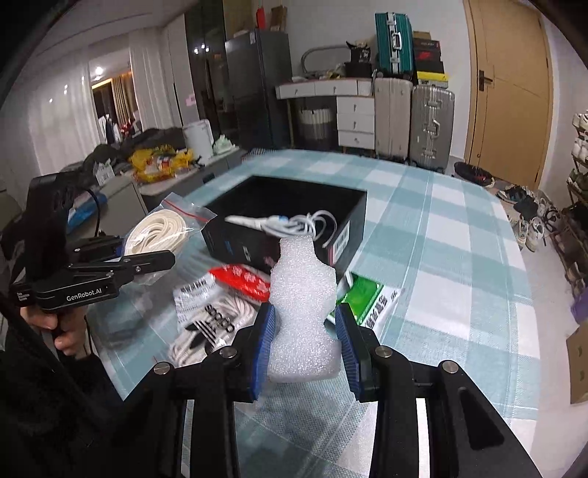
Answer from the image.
distance camera point 466,335
In cm, please. Number only.
17.6

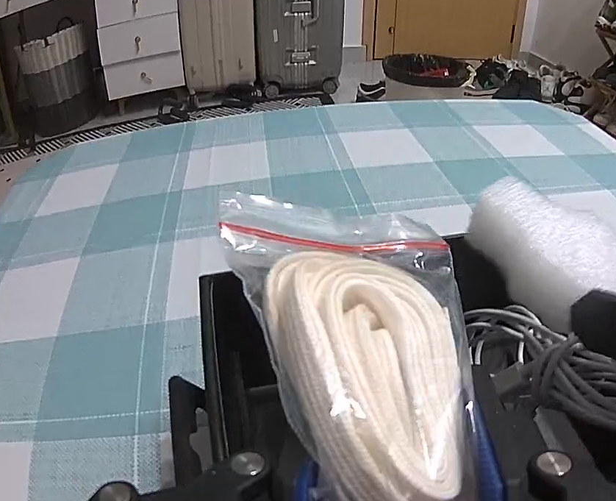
distance camera point 430,114
In cm, please. Number only.
48.4

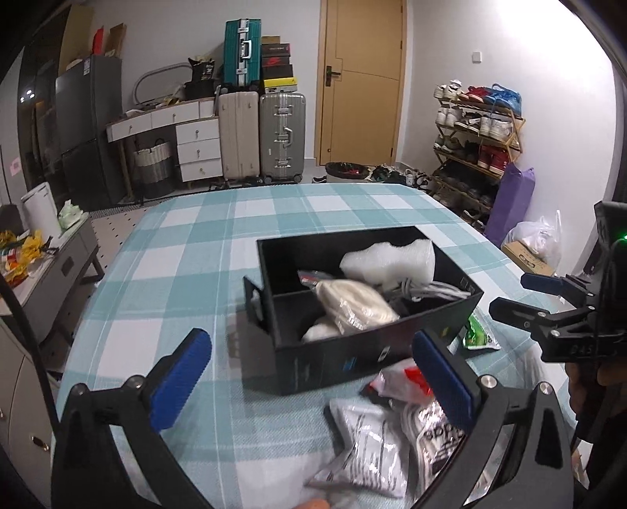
distance camera point 165,85
In cm, please. Number only.
136.6

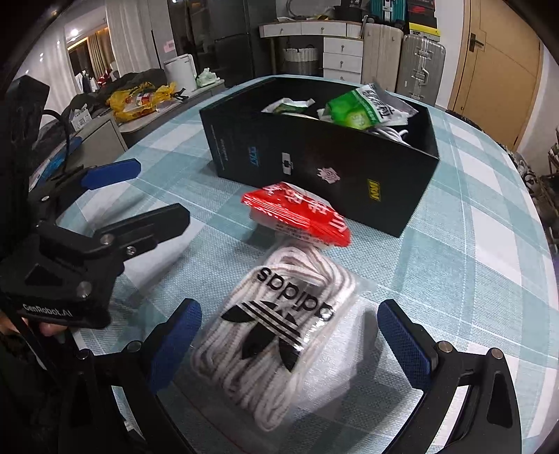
distance camera point 169,102
In cm, please. Number only.
68.5

